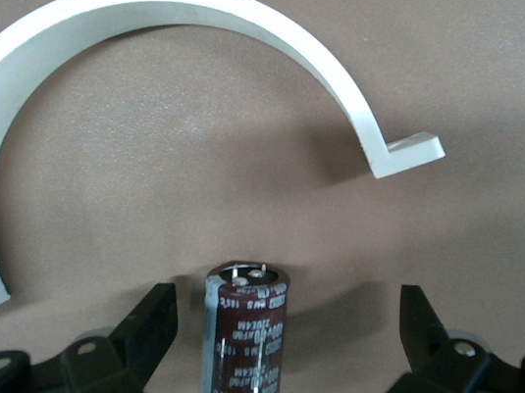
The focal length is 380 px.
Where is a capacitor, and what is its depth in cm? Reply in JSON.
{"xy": [247, 329], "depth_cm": 12.6}
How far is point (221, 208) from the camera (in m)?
0.151
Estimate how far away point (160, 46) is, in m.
0.146
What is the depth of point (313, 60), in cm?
12.5
